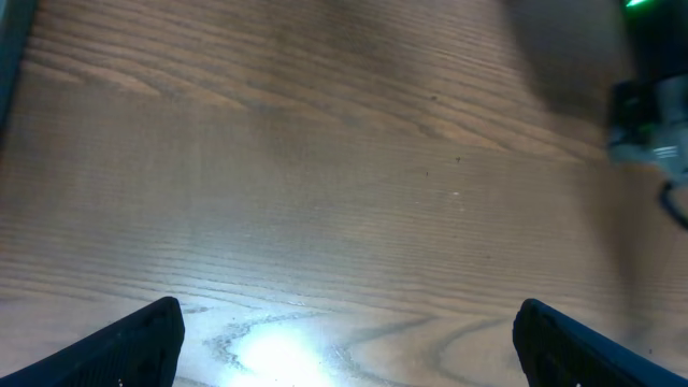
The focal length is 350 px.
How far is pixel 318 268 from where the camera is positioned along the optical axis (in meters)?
0.332

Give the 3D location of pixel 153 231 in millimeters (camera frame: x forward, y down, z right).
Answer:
(301, 32, -168)

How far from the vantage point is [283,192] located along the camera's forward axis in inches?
12.81

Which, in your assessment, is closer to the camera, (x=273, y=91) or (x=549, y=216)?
(x=273, y=91)

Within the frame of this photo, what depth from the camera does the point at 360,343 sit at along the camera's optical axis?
34.0 centimetres

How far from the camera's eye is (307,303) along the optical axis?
32.9cm

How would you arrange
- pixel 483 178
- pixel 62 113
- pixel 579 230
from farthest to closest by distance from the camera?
pixel 579 230, pixel 483 178, pixel 62 113

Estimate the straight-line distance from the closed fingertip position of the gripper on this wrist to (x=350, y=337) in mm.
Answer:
264

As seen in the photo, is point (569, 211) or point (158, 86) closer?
point (158, 86)

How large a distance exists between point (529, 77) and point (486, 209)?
6.06 inches

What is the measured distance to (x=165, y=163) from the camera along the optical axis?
304 mm

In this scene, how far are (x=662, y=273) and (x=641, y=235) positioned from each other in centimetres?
5.6

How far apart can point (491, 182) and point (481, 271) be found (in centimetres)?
9.5

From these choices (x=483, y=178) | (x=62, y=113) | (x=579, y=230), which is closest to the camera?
(x=62, y=113)

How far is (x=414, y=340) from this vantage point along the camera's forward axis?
0.351 metres

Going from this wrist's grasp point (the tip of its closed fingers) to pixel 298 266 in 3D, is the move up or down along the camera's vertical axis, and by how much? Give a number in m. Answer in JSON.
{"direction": "down", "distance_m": 0.033}

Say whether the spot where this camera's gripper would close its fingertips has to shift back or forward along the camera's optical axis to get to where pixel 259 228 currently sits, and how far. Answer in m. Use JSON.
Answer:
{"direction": "forward", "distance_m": 0.225}

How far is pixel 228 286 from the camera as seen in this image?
0.314m

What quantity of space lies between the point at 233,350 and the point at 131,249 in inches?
4.97

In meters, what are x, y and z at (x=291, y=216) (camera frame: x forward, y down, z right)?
(0.327, 0.020, -0.051)

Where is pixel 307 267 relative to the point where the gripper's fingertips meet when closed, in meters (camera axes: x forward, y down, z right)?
(0.234, 0.035, -0.036)

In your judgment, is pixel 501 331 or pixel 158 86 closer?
pixel 158 86

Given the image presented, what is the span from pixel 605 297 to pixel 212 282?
1.419 feet

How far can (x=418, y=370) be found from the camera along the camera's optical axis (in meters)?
0.352

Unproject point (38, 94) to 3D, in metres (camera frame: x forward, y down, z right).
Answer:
(0.284, -0.083, -0.254)

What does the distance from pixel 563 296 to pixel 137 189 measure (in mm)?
450

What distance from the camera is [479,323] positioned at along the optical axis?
1.204 ft
